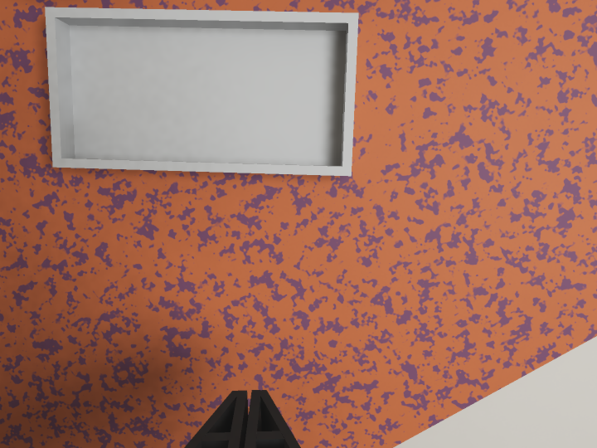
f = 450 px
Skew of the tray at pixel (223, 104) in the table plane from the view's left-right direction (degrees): 2 deg
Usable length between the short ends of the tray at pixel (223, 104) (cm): 8.6 centimetres
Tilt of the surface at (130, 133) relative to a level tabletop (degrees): 0 deg
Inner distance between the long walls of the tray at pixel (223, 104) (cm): 4.1 centimetres
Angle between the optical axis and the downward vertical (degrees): 8 deg
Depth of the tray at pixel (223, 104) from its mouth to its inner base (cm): 0.8 centimetres
